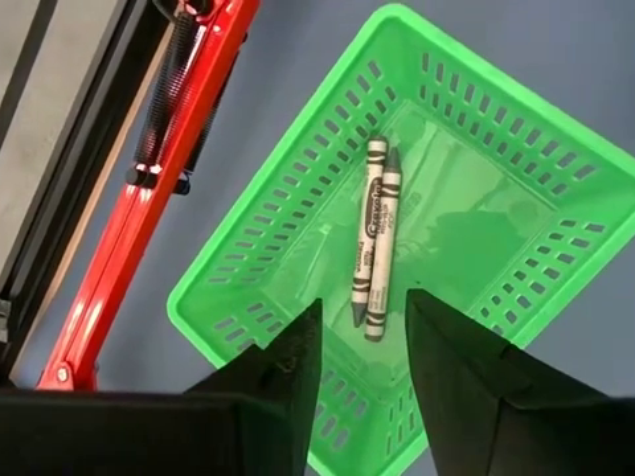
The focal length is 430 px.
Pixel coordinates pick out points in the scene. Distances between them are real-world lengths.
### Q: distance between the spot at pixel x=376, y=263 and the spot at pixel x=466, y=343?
~12.5 centimetres

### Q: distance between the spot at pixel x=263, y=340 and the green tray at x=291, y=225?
~5.6 centimetres

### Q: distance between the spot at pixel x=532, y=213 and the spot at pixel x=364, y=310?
~8.7 centimetres

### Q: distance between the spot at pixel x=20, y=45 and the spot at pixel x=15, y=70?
~8.6 centimetres

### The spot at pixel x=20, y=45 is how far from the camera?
~146.4 centimetres

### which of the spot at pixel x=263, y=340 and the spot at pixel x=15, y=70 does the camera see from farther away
the spot at pixel x=15, y=70

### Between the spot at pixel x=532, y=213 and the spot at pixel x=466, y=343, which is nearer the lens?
the spot at pixel x=466, y=343

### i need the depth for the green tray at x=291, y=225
~20.8 centimetres

